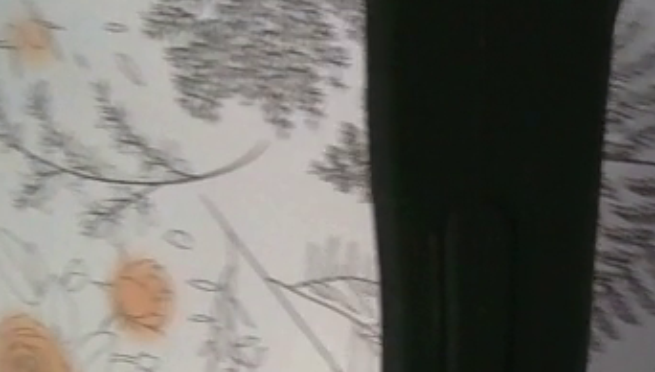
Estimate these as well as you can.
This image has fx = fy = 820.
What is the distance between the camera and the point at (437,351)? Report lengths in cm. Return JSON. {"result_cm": 4.4}
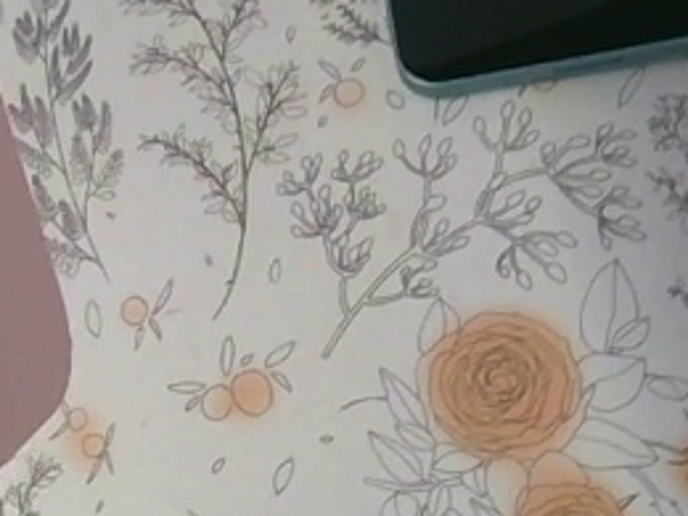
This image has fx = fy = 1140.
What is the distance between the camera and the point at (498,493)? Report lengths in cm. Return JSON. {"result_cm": 29.5}
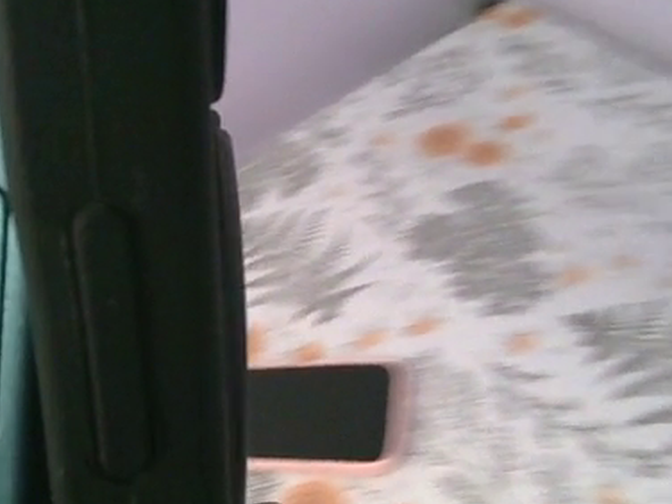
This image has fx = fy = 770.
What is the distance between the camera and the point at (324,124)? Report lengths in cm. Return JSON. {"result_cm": 71.1}
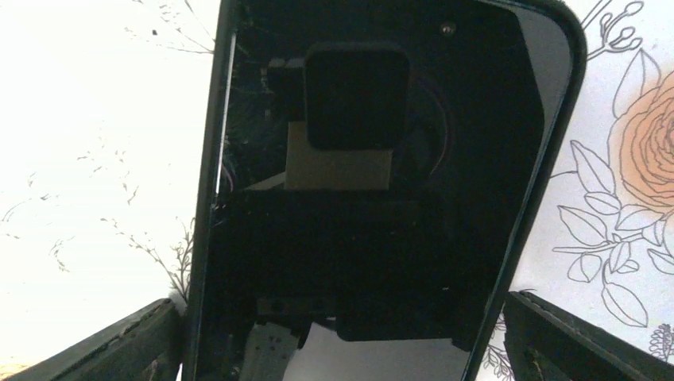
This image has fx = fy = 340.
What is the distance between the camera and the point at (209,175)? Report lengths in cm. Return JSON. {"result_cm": 8.5}
